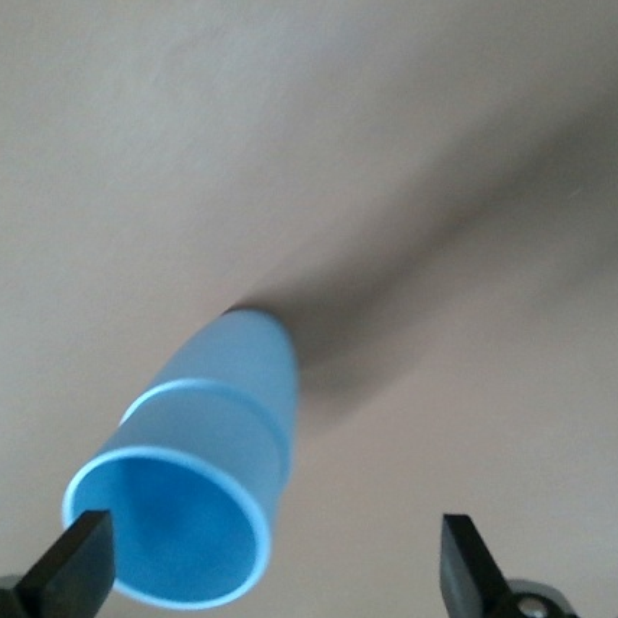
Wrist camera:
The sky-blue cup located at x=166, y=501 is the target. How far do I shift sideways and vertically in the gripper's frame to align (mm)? It's 52 millimetres to the left and 22 millimetres down.
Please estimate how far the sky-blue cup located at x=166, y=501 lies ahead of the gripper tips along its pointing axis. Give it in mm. Around 66 millimetres to go.
